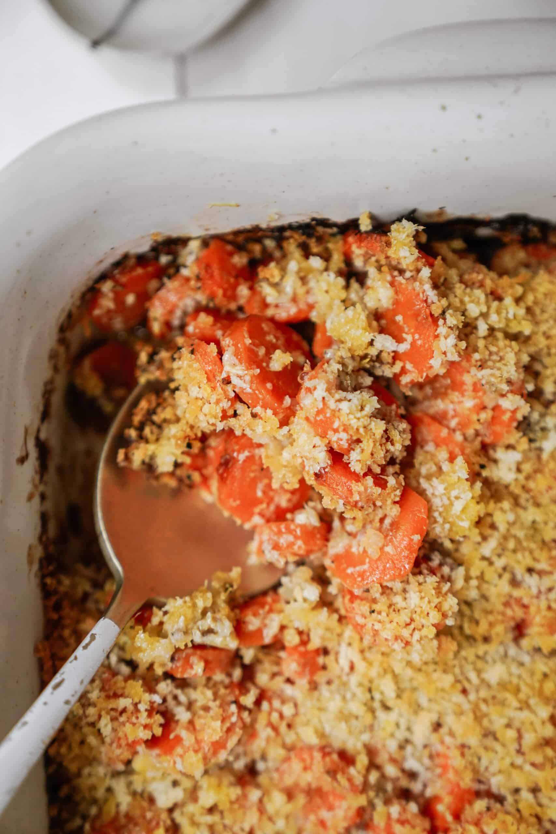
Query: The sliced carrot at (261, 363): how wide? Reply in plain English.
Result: A grasp on the sliced carrot at (261, 363) requires a jaw opening of about 0.03 metres.
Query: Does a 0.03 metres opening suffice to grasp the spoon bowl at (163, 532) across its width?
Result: no
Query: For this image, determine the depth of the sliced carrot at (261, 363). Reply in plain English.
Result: By my estimate, the sliced carrot at (261, 363) is 0.20 metres from the camera.
